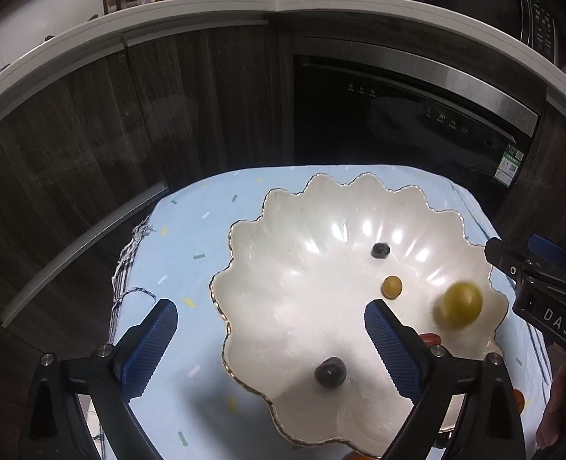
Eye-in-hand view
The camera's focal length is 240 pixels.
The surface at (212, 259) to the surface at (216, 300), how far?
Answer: about 11.4 cm
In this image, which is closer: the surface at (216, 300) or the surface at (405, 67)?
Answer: the surface at (216, 300)
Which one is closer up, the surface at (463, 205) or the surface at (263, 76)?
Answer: the surface at (463, 205)
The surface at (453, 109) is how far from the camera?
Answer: about 32.5 cm
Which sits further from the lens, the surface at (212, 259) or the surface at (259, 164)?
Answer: the surface at (259, 164)
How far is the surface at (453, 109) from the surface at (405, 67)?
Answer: about 12.4 cm
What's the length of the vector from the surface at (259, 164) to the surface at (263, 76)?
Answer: about 26.7 cm
